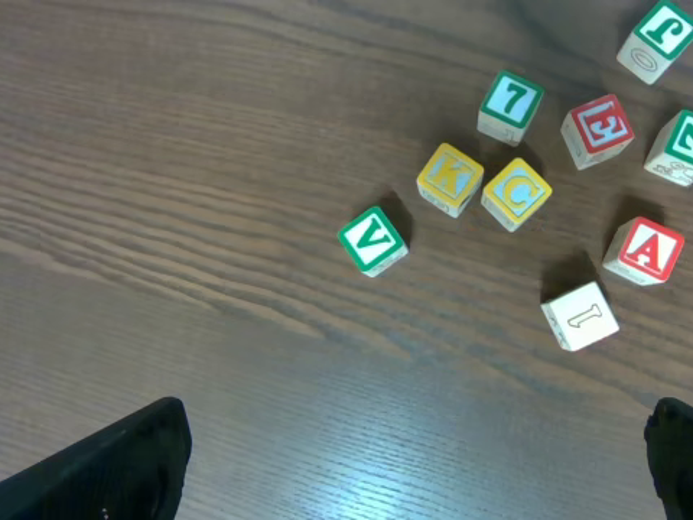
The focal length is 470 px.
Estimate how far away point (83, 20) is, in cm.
34.5
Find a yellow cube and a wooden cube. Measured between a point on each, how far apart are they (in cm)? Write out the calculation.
Yellow cube: pixel (517, 192), depth: about 27.1 cm
Wooden cube: pixel (643, 254), depth: about 26.2 cm
Difference across the image: about 7.8 cm
Depth difference = 27.1 - 26.2 = 0.9 cm
Total distance = sqrt(difference across the image^2 + depth difference^2) = sqrt(7.8^2 + 0.9^2) = 7.9 cm
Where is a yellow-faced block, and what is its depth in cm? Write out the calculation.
Position in the image: (449, 178)
Opposite edges: (433, 204), (465, 156)
Size in pixels = sqrt((465 - 433)^2 + (204 - 156)^2) = 58 px
Actual size: about 3.4 cm
Depth = focal length * actual size / size in pixels = 470 * 3.4 / 58 = 27.6 cm
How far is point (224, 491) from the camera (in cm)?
29.4
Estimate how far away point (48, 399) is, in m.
0.31
